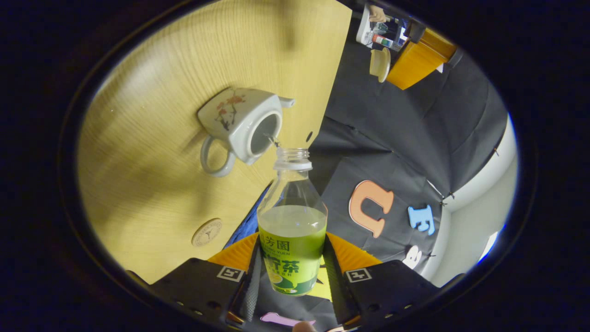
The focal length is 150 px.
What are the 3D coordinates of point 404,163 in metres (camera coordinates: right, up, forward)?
(0.878, 0.054, 0.968)

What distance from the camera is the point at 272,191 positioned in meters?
0.119

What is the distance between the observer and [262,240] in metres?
0.110

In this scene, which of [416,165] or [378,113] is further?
[416,165]

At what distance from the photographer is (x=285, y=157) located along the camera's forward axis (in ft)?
0.377

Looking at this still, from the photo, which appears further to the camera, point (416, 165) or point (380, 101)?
point (416, 165)

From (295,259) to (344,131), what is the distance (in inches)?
40.32

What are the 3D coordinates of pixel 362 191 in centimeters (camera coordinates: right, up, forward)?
(38.4, -14.0, 78.5)

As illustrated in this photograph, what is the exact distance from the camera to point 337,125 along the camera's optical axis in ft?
3.231

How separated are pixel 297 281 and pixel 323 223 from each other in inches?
3.02

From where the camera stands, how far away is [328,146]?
0.911 meters

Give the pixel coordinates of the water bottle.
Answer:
(292, 230)

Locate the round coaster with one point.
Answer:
[206,232]

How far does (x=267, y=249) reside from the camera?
10.8cm

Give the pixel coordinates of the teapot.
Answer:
[239,126]

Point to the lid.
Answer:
(379, 64)

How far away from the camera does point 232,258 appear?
83mm

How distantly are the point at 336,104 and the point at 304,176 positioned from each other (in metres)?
0.972

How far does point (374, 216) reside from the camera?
0.726 m

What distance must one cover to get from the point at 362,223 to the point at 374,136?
68.8 centimetres
